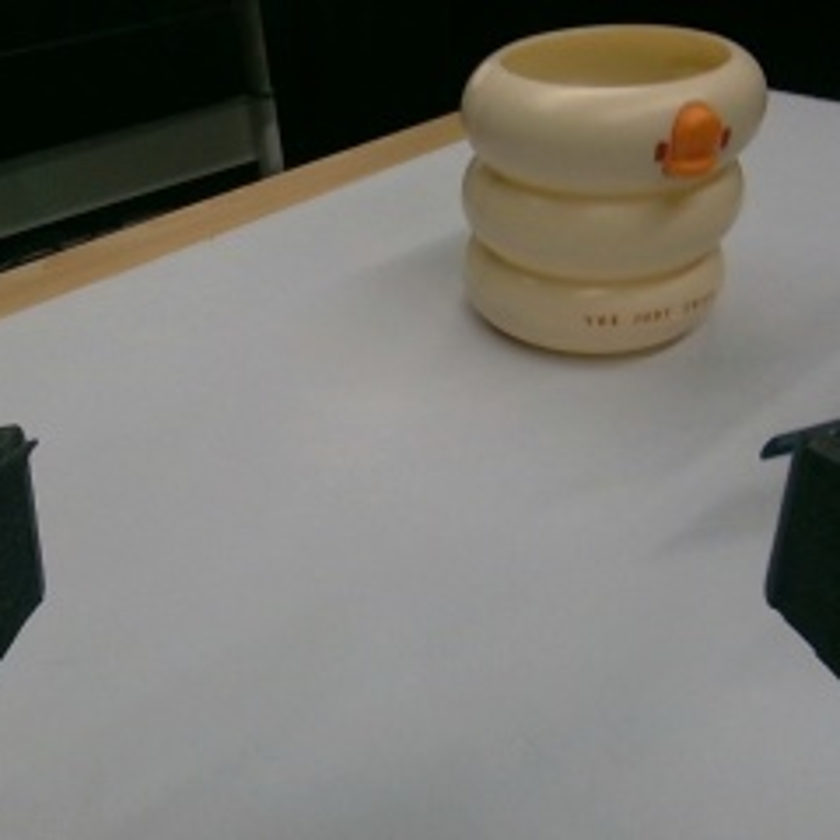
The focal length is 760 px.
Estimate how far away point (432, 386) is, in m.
0.291
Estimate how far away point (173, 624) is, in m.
0.214
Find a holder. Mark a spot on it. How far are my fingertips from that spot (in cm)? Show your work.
Where the fingertips would meet: pixel (395, 471), depth ≈ 11.4 cm
Holder: pixel (607, 187), depth ≈ 24.7 cm
Ahead = object depth - fingertip depth = 24.7 - 11.4 = 13.3 cm
Right of the fingertips ≈ 8.1 cm
Down from the fingertips ≈ -8.4 cm
Distance = √(ahead² + right² + down²) = √(13.3² + 8.1² + (-8.4)²) = 17.7 cm
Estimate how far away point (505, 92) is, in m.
0.256
